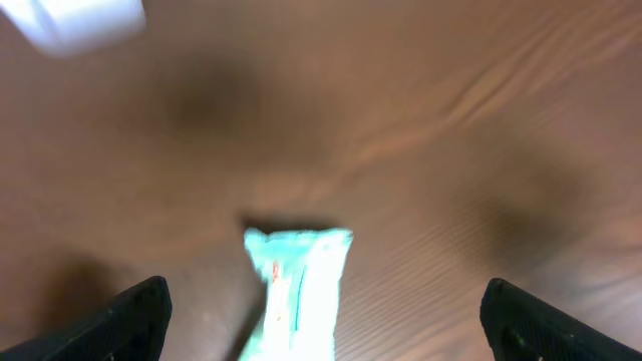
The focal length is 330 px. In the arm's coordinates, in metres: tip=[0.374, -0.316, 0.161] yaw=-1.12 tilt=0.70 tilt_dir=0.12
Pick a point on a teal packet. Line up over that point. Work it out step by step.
Teal packet: pixel (297, 257)
Going straight down, the gripper lands at: (268, 266)
Gap right in the picture ≈ 0.020 m
Gap up in the picture ≈ 0.007 m
Picture right, in the arm's axes = (cos(yaw), sin(yaw)) = (cos(-1.12), sin(-1.12)) = (0.436, -0.900)
Picture up, in the arm's axes = (-sin(yaw), cos(yaw)) = (0.900, 0.436)
Move = gap right * picture right + gap up * picture up = 0.020 * (0.436, -0.900) + 0.007 * (0.900, 0.436) = (0.015, -0.015) m
Target = tip + move = (0.374, -0.316) + (0.015, -0.015) = (0.389, -0.331) m
Distance to move = sqrt(0.015^2 + (-0.015)^2) = 0.021 m
Lined up before the move (within 0.02 m)? 0.021 >= 0.02, so no
